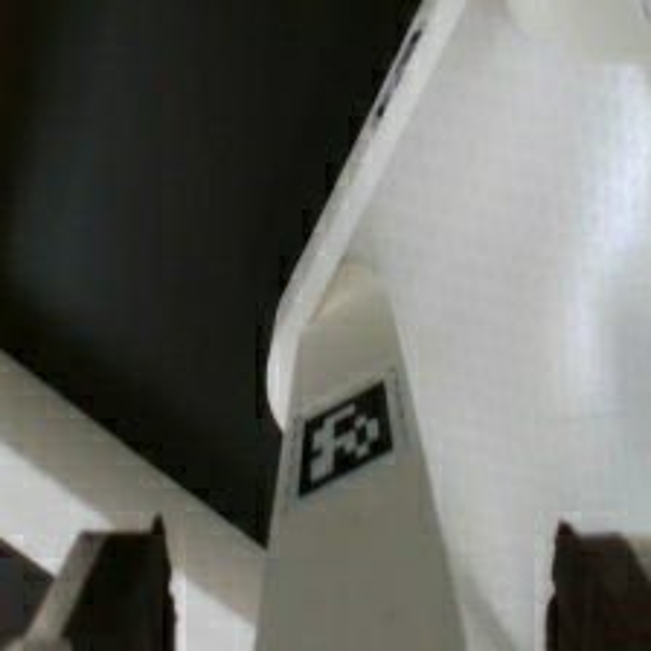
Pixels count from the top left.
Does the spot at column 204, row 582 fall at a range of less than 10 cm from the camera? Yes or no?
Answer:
no
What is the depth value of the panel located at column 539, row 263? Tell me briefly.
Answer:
18.1 cm from the camera.
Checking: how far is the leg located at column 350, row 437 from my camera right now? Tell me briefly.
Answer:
The depth is 10.7 cm.
